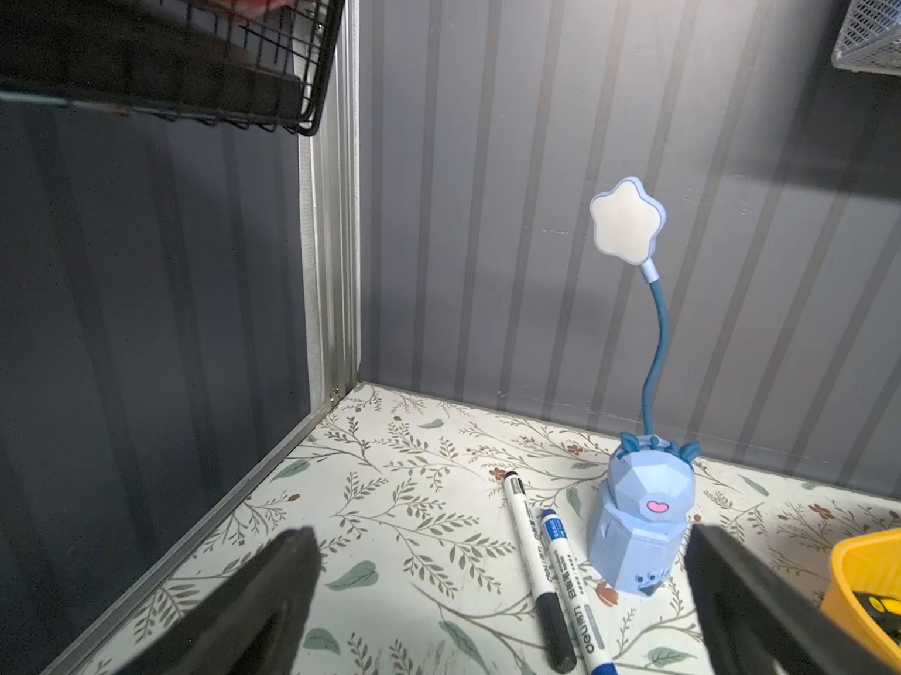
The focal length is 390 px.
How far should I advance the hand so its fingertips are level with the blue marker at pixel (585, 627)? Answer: 7.2 cm
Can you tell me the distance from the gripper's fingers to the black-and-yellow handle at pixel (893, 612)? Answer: 34.1 cm
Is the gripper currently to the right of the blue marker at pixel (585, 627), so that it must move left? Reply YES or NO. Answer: NO
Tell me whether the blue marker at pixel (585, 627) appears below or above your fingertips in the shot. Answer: Below
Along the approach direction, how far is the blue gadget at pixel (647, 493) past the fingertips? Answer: 11.7 cm
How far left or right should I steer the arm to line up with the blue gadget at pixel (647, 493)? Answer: Right: 9.7 cm
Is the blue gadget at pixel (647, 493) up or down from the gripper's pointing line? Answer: Down
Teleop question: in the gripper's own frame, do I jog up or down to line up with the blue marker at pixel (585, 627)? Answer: Down
